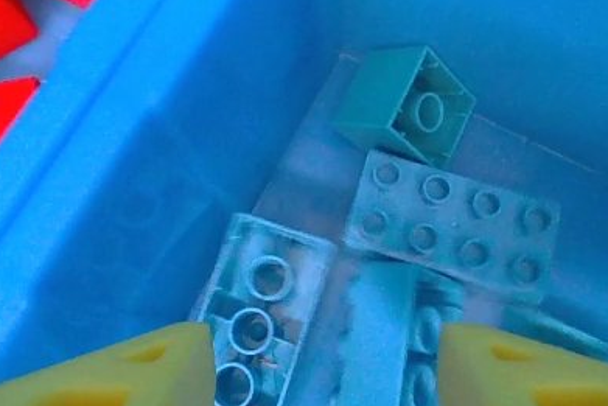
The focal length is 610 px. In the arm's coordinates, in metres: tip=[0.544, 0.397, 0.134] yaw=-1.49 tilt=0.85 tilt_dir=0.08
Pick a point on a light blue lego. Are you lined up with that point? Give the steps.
Light blue lego: pixel (268, 282)
Going straight down, the gripper lands at: (324, 363)
Gap right in the picture ≈ -0.016 m
Gap up in the picture ≈ 0.023 m
Picture right, in the arm's axes = (cos(yaw), sin(yaw)) = (cos(-1.49), sin(-1.49)) = (0.081, -0.997)
Picture up, in the arm's axes = (-sin(yaw), cos(yaw)) = (0.997, 0.081)
Move = gap right × picture right + gap up × picture up = -0.016 × (0.081, -0.997) + 0.023 × (0.997, 0.081) = (0.022, 0.018) m
New position = tip + move = (0.544, 0.397) + (0.022, 0.018) = (0.566, 0.415) m
Distance to move = √(0.022² + 0.018²) = 0.028 m
Lined up (within 0.02 m)? 0.028 ≥ 0.02, so no
